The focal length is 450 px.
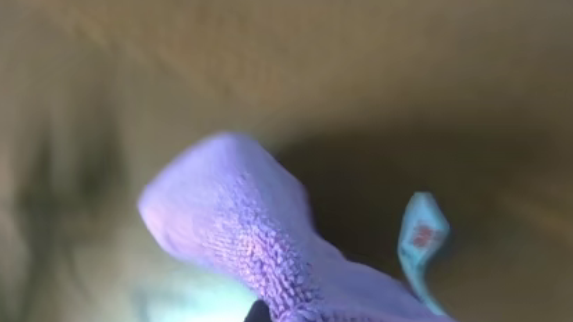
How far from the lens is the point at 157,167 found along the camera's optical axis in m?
0.47

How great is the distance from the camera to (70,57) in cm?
53.3

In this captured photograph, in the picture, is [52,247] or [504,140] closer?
[504,140]

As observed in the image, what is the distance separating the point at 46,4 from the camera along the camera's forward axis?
0.56 metres

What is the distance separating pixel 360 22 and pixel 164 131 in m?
0.23

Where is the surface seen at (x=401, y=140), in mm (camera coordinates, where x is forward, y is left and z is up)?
(396, -101, 17)

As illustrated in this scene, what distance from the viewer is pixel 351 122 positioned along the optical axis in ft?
1.36

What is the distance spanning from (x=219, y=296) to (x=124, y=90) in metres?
0.25

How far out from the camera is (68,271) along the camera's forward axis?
1.544 feet

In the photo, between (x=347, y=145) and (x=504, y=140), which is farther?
(x=347, y=145)

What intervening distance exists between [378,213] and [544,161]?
137mm

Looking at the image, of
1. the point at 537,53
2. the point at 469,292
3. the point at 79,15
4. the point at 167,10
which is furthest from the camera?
the point at 79,15

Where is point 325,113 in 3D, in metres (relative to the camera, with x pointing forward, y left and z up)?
(0.423, -0.036, 0.045)

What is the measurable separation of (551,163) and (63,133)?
0.49m

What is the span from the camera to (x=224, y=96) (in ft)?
1.50

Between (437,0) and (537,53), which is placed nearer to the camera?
(537,53)

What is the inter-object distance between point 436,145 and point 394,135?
0.04m

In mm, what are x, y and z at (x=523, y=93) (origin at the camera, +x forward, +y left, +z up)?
(375, -196, 55)

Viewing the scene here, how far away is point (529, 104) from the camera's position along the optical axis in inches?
14.64

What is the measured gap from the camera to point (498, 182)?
366mm

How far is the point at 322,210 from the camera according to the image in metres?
0.40

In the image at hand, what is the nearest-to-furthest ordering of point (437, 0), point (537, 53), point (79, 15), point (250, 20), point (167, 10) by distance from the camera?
point (537, 53)
point (437, 0)
point (250, 20)
point (167, 10)
point (79, 15)

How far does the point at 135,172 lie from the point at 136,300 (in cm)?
13.0
